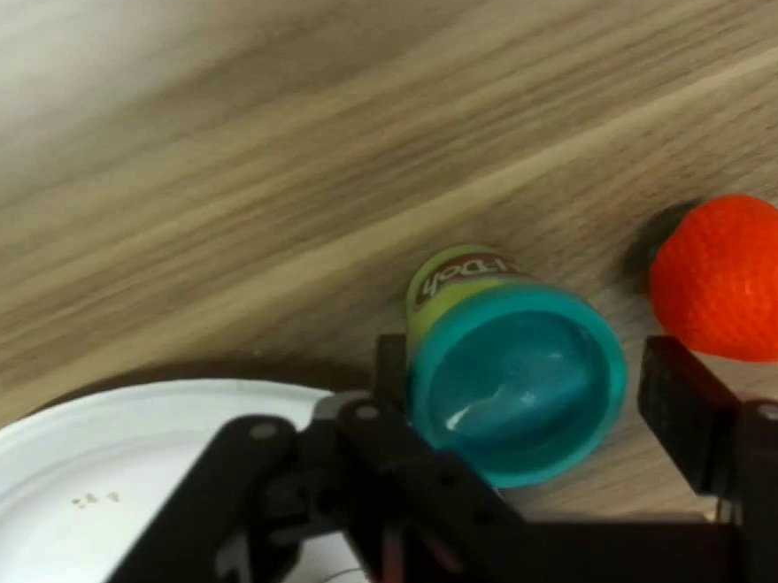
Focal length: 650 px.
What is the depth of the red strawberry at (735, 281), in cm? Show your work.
Real size ~ 4.5 cm
Endpoints: (718, 197), (752, 360)
Size in the image = sqrt((752 - 718)**2 + (360 - 197)**2) = 167 px
Depth = focal length * real size / size in the image = 650 * 4.5 / 167 = 17.5 cm
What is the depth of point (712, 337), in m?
0.17
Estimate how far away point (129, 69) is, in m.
0.16
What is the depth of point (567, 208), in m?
0.19
